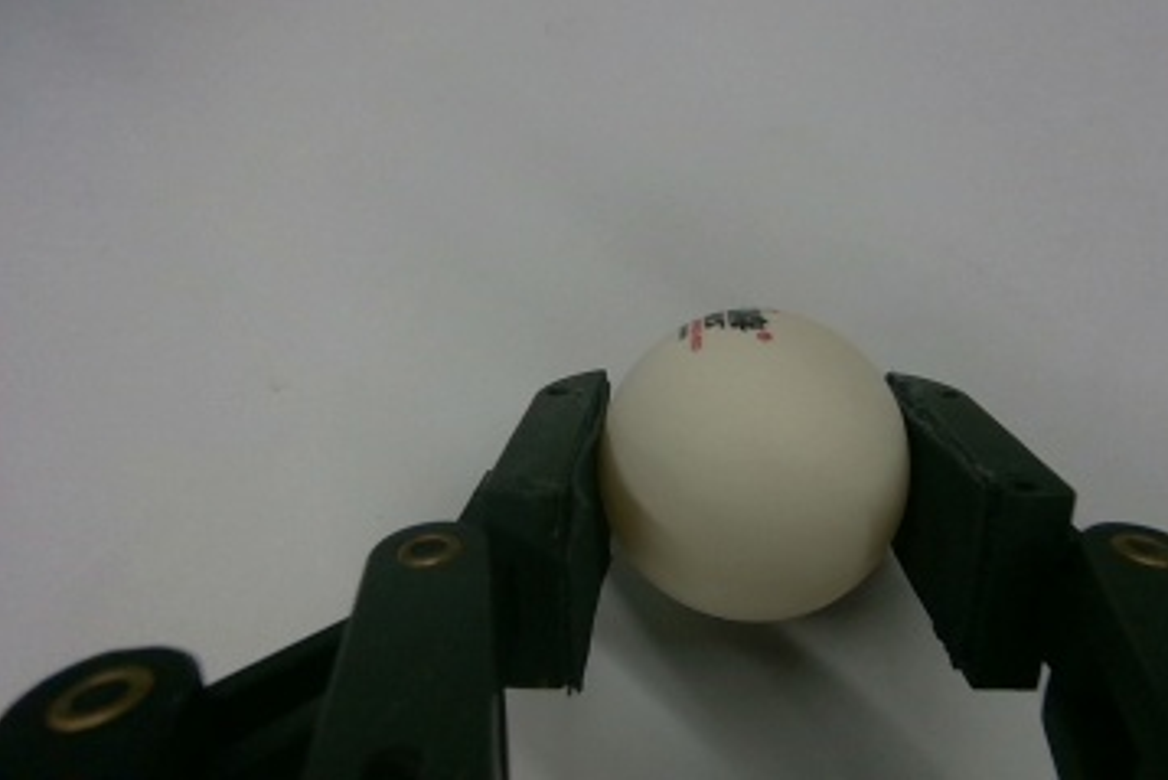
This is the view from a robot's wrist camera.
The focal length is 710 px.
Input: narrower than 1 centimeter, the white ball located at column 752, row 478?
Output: no
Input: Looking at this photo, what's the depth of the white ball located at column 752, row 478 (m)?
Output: around 0.070 meters
